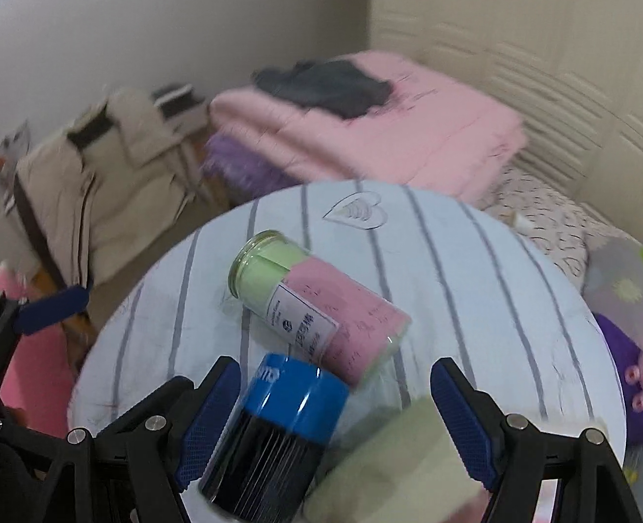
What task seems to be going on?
Reaching for containers on a table
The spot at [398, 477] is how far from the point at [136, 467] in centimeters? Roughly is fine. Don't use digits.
thirteen centimetres
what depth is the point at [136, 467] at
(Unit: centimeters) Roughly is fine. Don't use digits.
five centimetres
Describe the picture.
A black gripper with blue pads reaches over a round, striped cloth-covered table holding a few containers, with pink bedding and a beige garment behind it.
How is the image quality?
The image is a little soft and grainy, with dim, even indoor light.
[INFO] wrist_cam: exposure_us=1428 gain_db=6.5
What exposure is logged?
1428 microseconds
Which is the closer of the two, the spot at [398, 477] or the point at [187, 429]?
the point at [187, 429]
